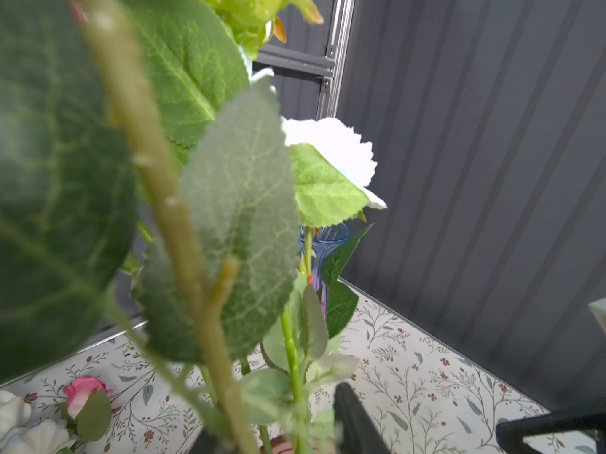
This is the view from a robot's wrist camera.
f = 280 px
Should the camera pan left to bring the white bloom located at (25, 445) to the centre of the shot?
yes
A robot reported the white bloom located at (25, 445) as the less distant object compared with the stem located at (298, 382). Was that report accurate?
no
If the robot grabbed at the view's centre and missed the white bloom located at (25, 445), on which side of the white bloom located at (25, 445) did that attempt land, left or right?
right
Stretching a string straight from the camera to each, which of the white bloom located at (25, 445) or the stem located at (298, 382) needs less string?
the stem
